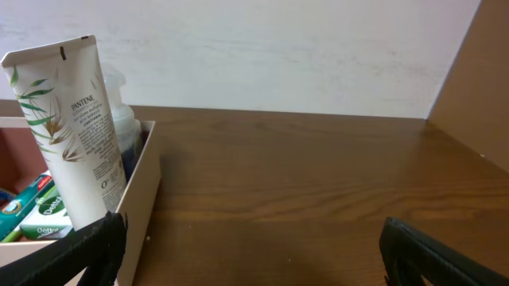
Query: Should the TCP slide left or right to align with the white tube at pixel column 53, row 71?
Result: Confirmed: left.
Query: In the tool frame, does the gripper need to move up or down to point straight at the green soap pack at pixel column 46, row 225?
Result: Shift down.
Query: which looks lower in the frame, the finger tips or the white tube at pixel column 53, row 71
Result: The finger tips are lower in the frame.
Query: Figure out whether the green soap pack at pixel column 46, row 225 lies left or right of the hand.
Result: I'd say left.
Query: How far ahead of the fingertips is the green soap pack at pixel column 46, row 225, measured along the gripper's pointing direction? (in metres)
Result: Something like 0.128 m.
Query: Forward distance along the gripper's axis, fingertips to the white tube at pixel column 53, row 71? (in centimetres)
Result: Estimated 9.1 cm.
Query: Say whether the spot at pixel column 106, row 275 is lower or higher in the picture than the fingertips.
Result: In the picture, the spot at pixel column 106, row 275 appears lower than the fingertips.
